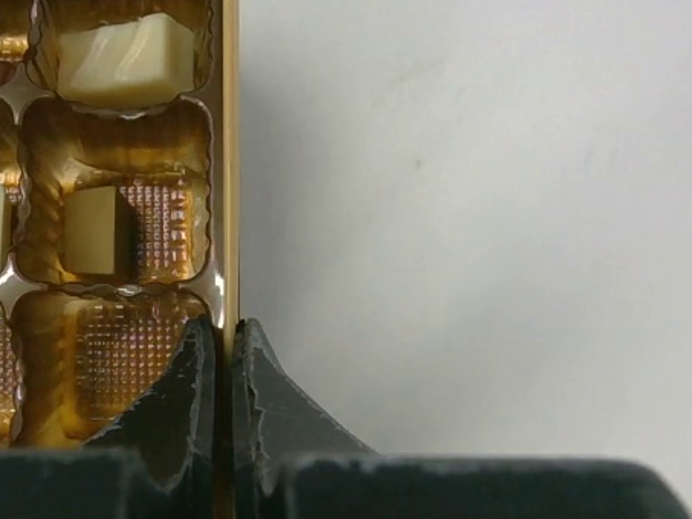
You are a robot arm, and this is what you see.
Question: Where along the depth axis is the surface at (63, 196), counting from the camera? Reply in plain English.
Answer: The depth is 17.4 centimeters.

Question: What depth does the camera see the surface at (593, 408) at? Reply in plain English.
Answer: It's roughly 25.7 centimeters from the lens.

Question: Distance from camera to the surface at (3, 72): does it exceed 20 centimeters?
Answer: nope

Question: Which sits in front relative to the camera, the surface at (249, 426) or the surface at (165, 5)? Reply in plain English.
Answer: The surface at (249, 426).

